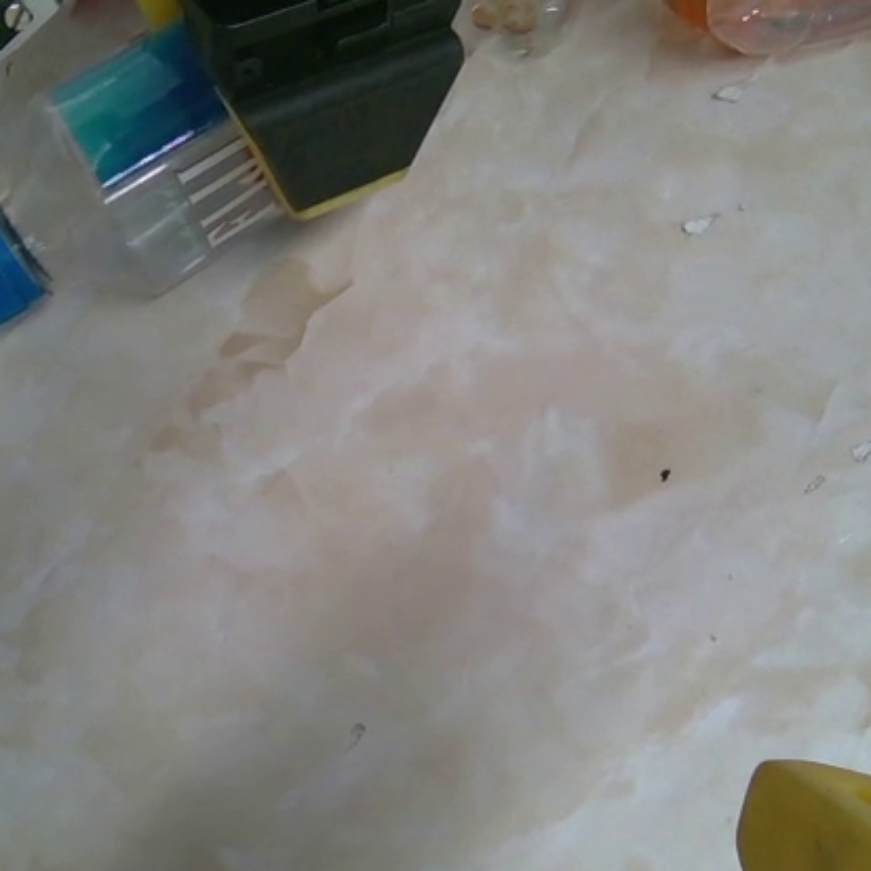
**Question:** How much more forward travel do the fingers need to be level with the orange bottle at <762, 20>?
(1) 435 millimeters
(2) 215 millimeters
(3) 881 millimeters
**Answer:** (2) 215 millimeters

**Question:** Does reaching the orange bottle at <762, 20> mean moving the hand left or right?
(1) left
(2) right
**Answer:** (2) right

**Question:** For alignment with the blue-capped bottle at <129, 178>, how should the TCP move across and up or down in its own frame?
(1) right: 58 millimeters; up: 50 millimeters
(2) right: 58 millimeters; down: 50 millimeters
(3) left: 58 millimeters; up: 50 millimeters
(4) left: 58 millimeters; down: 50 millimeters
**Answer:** (3) left: 58 millimeters; up: 50 millimeters

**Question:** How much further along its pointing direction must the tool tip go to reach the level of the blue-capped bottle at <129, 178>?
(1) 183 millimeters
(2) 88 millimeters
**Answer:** (1) 183 millimeters

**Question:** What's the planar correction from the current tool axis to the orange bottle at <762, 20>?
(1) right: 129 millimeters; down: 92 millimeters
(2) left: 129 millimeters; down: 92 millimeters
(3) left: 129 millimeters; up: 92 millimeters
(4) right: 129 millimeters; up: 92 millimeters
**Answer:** (4) right: 129 millimeters; up: 92 millimeters

